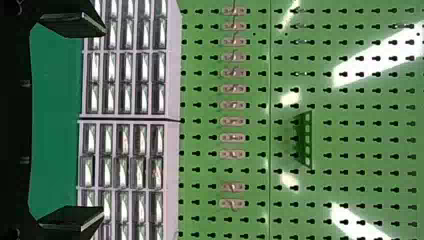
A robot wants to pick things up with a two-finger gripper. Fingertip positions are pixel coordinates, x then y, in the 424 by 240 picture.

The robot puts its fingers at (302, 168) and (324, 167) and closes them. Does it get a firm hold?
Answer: No

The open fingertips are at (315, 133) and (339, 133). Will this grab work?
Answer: No

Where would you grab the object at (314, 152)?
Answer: [[298, 138], [322, 141]]

